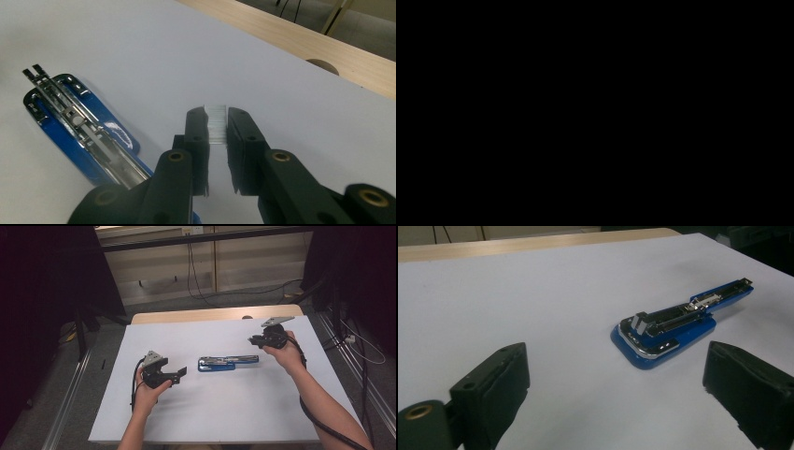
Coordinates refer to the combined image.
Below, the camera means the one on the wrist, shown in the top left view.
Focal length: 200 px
The camera sees pixel column 10, row 42 at a depth of 28.0 centimeters.
The segment joining pixel column 10, row 42 and pixel column 303, row 92 has a length of 38.7 centimeters.
Measured from the camera, pixel column 343, row 147 is 18.7 centimeters away.
